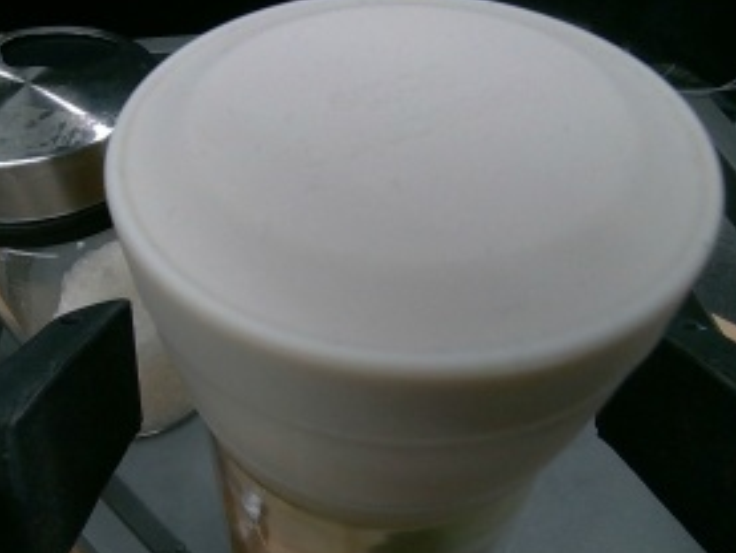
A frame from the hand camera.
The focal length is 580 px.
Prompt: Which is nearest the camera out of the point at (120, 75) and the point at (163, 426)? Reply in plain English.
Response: For the point at (120, 75) versus the point at (163, 426), closer to the camera is the point at (120, 75).

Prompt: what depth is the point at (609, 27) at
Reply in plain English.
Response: Relative to the camera, the point at (609, 27) sits at a depth of 172.5 cm.

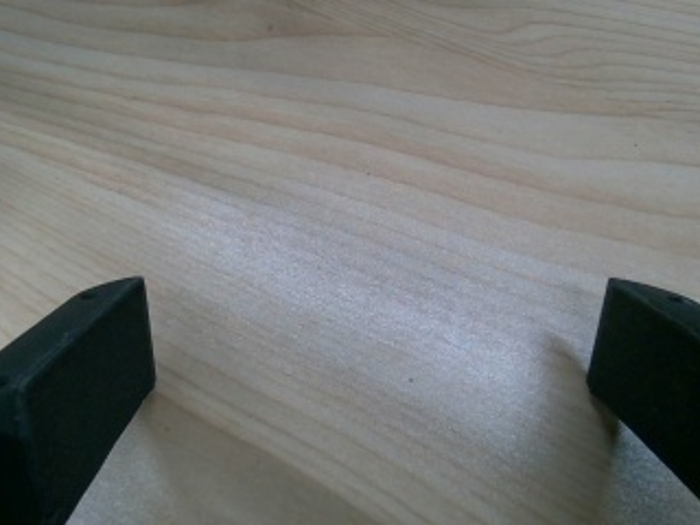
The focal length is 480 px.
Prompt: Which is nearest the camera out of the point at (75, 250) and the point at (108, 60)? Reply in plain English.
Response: For the point at (75, 250) versus the point at (108, 60), closer to the camera is the point at (75, 250).

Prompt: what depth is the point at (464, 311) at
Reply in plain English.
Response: Relative to the camera, the point at (464, 311) sits at a depth of 7.8 cm.

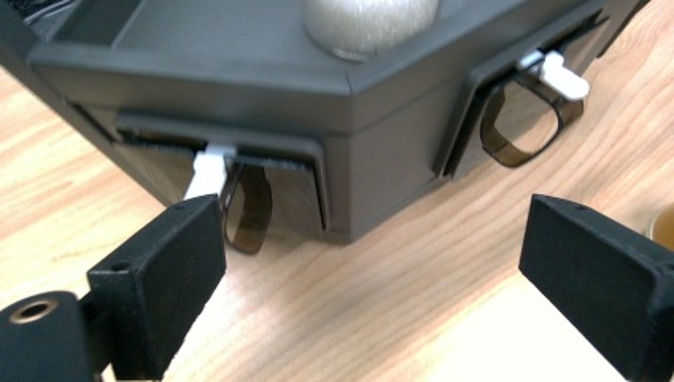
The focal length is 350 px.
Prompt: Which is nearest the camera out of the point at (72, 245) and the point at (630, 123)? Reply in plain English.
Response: For the point at (72, 245) versus the point at (630, 123), closer to the camera is the point at (72, 245).

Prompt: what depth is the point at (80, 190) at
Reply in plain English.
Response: Relative to the camera, the point at (80, 190) sits at a depth of 25.9 cm.

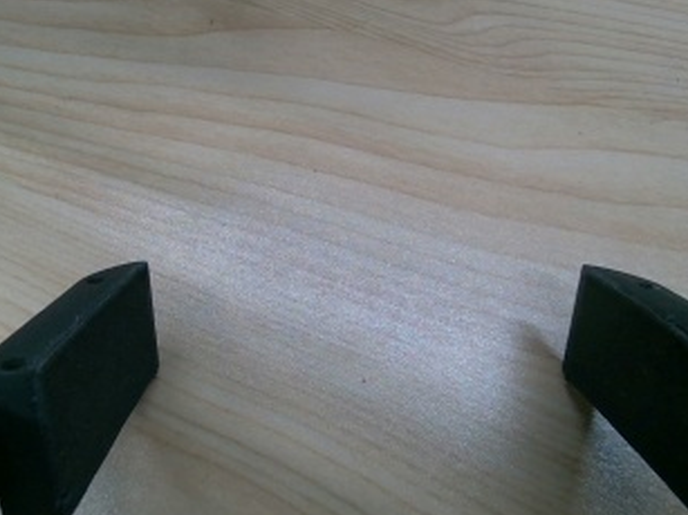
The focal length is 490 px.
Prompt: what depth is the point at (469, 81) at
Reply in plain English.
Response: Relative to the camera, the point at (469, 81) sits at a depth of 10.5 cm.

